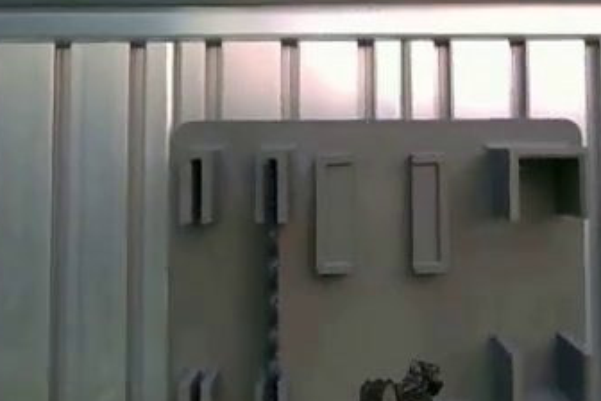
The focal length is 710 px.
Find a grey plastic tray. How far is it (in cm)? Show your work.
Location: (424, 238)
Opposite edges: (171, 301), (584, 299)
Size in the image = √((584 − 171)² + (301 − 299)²) = 413 px
Actual size ≈ 20.8 cm
Distance = focal length × actual size ÷ size in the image = 710 × 20.8 ÷ 413 = 35.8 cm
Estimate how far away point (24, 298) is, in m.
0.360
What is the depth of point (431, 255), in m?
0.347
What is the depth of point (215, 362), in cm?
35.5
